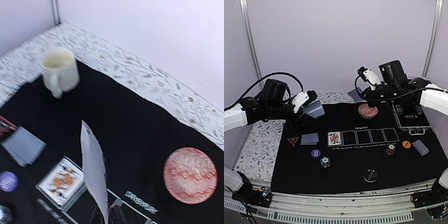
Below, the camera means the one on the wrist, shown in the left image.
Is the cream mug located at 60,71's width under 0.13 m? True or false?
true
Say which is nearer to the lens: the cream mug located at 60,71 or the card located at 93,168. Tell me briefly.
The card, I think.
